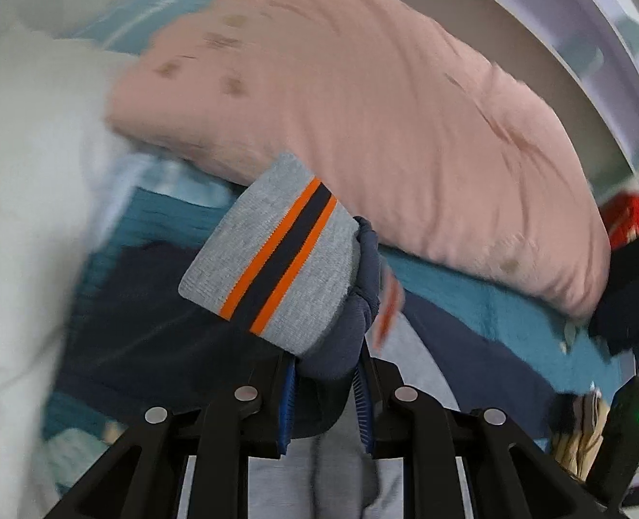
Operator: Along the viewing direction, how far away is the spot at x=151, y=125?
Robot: Around 24.9 centimeters.
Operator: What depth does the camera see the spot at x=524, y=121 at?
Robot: I'd say 36.8 centimeters.
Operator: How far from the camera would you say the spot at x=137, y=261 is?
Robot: Looks like 29.2 centimeters.
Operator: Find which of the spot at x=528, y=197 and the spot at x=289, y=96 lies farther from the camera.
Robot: the spot at x=528, y=197
